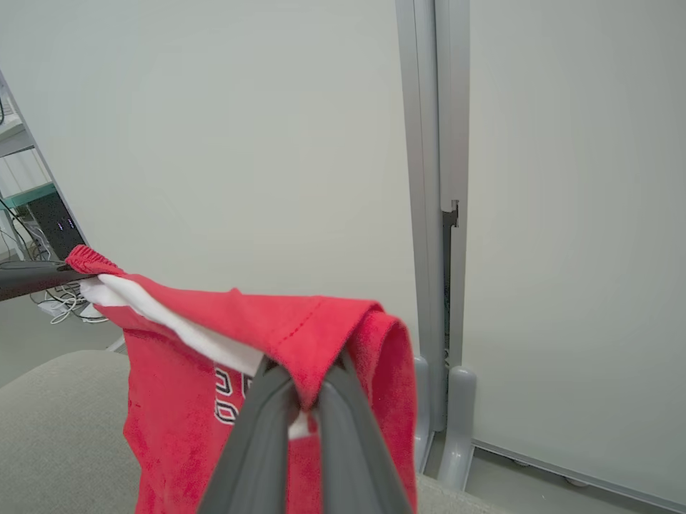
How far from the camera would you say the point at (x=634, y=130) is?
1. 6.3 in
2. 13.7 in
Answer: 2.
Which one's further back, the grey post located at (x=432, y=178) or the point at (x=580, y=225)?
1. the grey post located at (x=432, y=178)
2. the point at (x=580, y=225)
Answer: 1.
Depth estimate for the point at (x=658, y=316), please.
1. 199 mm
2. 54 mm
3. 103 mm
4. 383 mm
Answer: 4.
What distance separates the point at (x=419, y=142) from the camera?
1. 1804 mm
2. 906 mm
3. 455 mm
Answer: 3.
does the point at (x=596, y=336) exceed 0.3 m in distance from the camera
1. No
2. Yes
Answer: 2.
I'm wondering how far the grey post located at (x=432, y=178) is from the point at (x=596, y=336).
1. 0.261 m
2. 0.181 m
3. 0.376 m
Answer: 1.
